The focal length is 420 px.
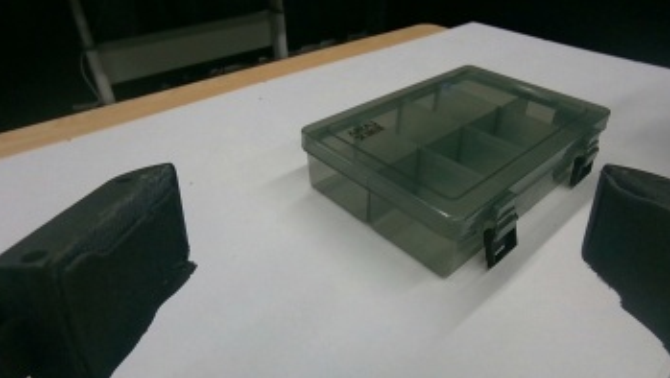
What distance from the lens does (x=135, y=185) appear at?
8.0 centimetres

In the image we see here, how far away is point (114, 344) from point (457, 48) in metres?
0.587

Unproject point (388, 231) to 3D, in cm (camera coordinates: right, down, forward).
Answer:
(3.4, 2.6, 25.8)

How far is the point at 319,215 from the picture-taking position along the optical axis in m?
0.286

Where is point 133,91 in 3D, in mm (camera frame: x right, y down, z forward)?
(-788, -384, 1680)

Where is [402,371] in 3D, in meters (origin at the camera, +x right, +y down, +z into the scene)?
(0.031, 0.085, 0.190)

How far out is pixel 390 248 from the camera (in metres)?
0.258

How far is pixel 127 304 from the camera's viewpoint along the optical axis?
7.1 centimetres

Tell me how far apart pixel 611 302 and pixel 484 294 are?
0.225 feet

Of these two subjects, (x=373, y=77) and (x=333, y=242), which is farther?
(x=373, y=77)

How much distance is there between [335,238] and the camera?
10.47 inches

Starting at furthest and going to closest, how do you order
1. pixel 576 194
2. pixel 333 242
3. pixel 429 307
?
pixel 576 194
pixel 333 242
pixel 429 307

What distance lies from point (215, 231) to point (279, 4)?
5.621ft

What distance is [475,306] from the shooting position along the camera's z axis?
22.0 cm

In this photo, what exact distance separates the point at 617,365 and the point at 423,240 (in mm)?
110

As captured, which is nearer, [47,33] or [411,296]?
[411,296]

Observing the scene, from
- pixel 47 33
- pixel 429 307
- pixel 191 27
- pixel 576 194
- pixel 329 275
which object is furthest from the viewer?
pixel 191 27

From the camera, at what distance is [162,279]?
3.13 inches

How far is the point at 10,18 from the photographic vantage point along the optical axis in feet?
4.629

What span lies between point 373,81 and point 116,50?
4.537ft

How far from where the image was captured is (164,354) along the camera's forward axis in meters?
0.202

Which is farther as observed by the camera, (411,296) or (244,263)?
(244,263)

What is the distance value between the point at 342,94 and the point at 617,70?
356 mm
